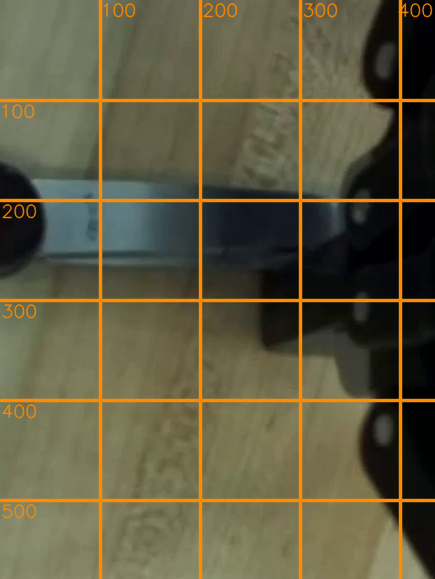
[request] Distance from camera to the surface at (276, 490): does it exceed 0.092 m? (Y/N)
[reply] Y
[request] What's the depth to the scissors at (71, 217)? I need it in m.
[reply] 0.160
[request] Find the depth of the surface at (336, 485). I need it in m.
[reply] 0.174
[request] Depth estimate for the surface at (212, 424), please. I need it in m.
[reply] 0.169
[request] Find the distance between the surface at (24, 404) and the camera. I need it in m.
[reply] 0.161
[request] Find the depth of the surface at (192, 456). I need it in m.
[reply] 0.167
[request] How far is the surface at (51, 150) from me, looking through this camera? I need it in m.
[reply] 0.167
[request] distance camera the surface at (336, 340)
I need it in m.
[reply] 0.149
